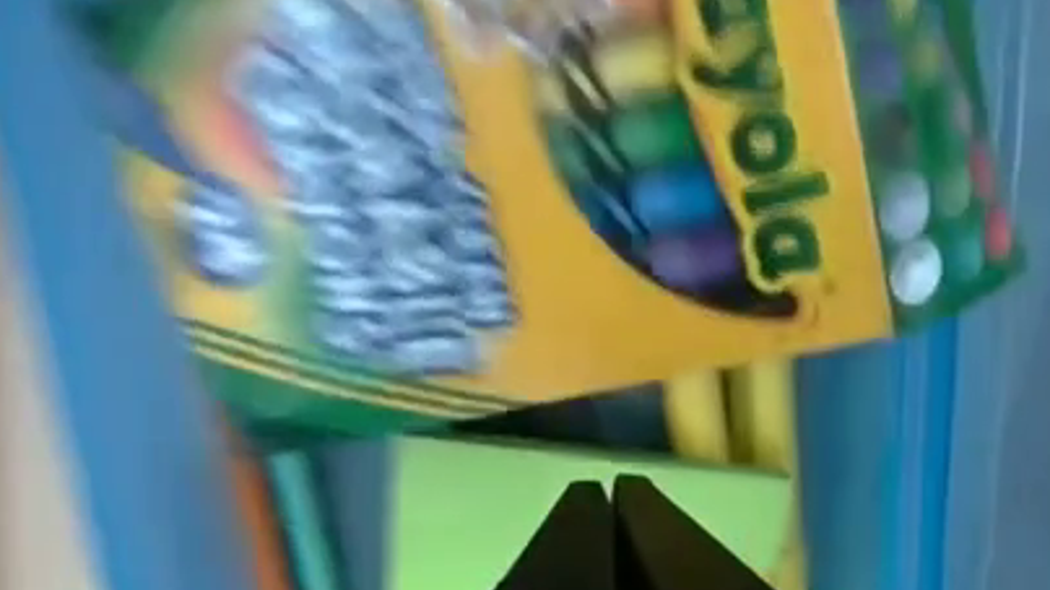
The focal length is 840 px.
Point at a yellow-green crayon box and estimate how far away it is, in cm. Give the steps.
Position in the image: (554, 144)
Endpoints: (133, 208), (966, 50)
Size in pixels = sqrt((966 - 133)**2 + (208 - 50)**2) = 848 px
Actual size ~ 10.9 cm
Distance = focal length * actual size / size in pixels = 840 * 10.9 / 848 = 10.8 cm
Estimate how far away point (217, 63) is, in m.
0.107
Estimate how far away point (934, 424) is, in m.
0.175
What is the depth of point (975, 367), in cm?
17.5
